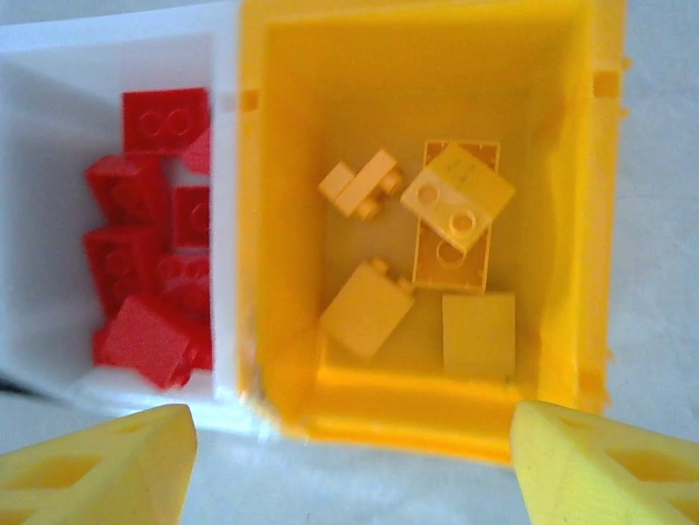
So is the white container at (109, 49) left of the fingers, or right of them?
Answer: The answer is left.
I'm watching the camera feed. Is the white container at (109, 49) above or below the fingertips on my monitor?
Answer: In the picture, the white container at (109, 49) is above the fingertips.
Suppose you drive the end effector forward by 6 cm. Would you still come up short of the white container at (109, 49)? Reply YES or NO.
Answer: YES
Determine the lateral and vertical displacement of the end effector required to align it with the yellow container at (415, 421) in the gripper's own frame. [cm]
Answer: Shift 2.9 cm right and 7.0 cm down.
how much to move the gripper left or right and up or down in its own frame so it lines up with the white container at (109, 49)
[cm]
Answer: Go 9.4 cm left and 7.4 cm up.
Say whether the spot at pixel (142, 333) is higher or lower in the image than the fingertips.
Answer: In the image, the spot at pixel (142, 333) appears higher than the fingertips.
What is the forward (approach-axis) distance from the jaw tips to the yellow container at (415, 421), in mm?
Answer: 68 mm ahead.
